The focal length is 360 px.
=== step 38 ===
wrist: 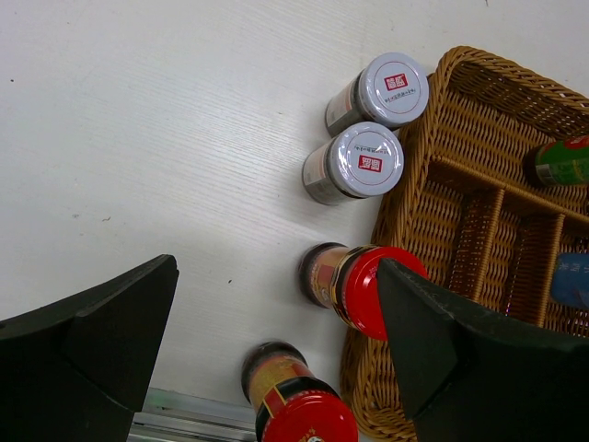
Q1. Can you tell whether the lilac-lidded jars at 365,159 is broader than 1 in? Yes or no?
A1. yes

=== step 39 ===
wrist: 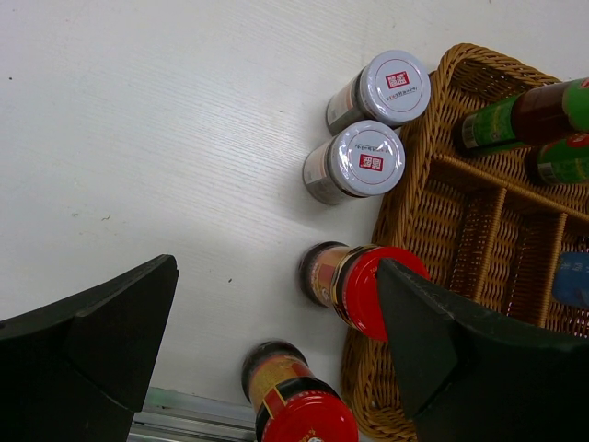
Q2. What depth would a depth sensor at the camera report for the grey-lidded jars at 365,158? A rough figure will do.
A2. approximately 11 in

